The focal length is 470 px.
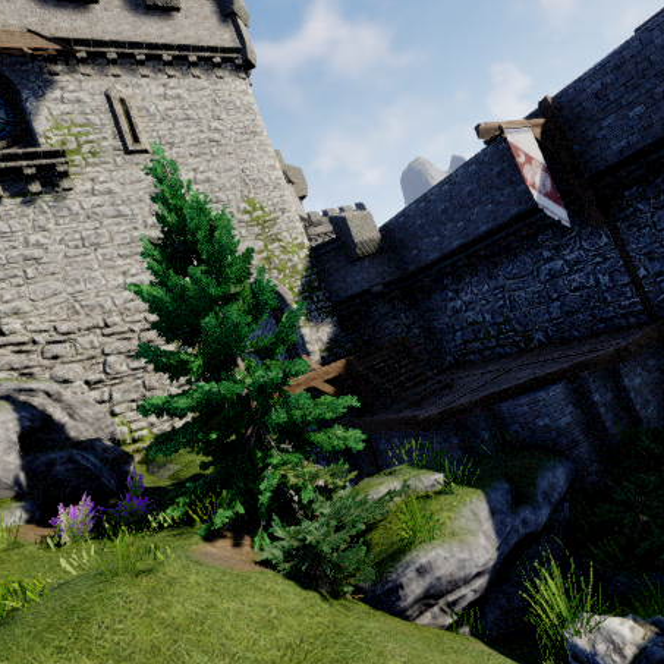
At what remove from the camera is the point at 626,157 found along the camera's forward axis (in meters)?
11.1

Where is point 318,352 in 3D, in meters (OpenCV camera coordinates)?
(-0.40, 0.72, 19.10)

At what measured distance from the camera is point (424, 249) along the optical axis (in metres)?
18.8

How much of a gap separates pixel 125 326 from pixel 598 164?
1543 cm

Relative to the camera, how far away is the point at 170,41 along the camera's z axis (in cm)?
1882

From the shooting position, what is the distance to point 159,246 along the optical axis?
10.5m

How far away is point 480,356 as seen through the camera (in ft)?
61.1

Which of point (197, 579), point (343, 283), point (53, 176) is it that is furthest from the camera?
point (343, 283)

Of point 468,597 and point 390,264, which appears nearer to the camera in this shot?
point 468,597

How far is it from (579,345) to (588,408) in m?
2.60

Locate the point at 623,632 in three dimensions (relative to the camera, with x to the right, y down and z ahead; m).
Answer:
(2.88, 2.93, 4.58)

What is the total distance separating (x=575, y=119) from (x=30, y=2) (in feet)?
62.2

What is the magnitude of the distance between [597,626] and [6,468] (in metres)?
9.93

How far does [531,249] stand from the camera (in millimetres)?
14779

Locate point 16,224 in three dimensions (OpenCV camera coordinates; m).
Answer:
(-9.83, -3.50, 15.88)

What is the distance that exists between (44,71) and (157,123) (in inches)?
150

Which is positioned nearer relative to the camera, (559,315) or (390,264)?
(559,315)

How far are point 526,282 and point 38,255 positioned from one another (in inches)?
632

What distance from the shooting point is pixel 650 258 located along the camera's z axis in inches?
468

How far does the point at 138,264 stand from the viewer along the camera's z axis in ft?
56.3

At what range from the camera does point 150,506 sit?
9.62m

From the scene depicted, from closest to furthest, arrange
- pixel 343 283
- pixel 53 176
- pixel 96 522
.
pixel 96 522
pixel 53 176
pixel 343 283

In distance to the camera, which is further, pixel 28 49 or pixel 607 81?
pixel 28 49
